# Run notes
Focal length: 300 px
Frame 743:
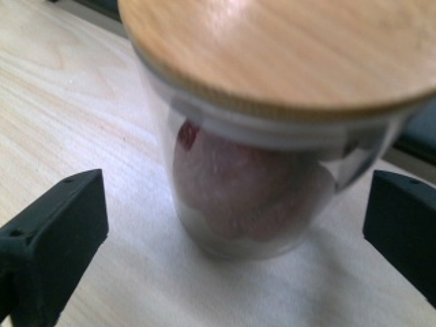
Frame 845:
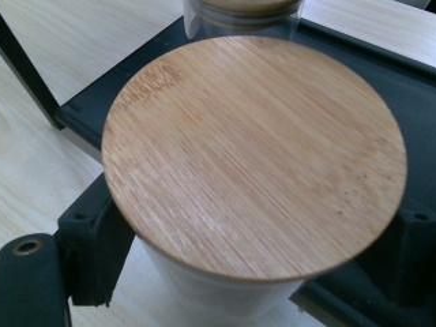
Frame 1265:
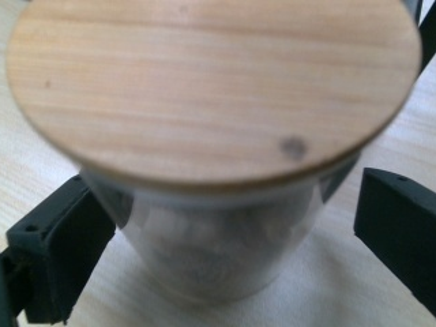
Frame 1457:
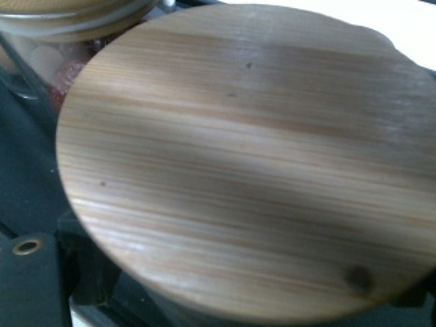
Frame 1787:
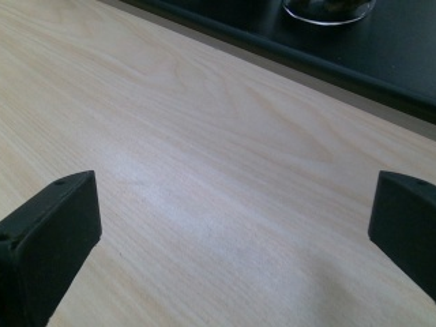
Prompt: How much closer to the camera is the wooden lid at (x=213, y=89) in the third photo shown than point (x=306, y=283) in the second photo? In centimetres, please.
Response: 10.4 centimeters

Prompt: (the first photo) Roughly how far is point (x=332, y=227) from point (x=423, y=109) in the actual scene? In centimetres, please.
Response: roughly 7.8 centimeters

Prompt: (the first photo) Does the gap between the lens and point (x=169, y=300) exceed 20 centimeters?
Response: no

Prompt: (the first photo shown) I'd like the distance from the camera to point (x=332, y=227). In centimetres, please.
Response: roughly 12.2 centimeters

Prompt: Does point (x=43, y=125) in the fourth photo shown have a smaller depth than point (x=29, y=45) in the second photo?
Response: yes

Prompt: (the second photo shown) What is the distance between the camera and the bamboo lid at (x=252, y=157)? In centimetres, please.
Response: roughly 6.3 centimeters

